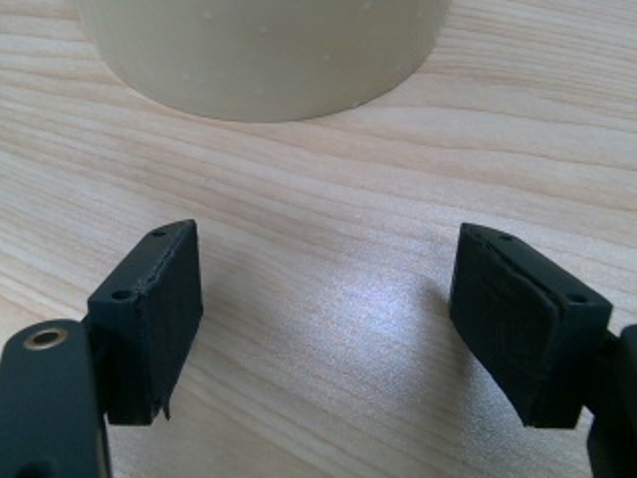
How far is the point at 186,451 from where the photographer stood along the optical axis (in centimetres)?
8.9

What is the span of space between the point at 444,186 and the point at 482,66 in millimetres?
55

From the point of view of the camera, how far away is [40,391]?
0.168ft

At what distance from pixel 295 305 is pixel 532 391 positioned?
54 millimetres

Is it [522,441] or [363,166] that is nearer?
[522,441]

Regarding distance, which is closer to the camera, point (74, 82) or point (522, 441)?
point (522, 441)

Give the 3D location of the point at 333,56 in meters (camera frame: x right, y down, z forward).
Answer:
(0.004, -0.050, 0.119)

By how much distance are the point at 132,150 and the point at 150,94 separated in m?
0.021

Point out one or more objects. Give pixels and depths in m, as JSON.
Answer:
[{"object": "cream perforated container", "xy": [263, 48], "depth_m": 0.112}]

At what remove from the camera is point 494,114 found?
0.142 meters

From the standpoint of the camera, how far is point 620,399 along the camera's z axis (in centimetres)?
6.3

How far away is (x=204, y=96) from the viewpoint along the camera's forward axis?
127mm

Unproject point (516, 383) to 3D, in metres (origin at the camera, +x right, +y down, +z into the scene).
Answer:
(0.033, 0.024, 0.074)

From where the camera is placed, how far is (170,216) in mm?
116

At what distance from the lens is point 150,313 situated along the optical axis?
6.5cm

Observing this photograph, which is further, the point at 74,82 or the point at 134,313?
the point at 74,82

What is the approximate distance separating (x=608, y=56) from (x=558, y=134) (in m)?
0.046

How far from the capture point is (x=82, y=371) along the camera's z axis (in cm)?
5.4
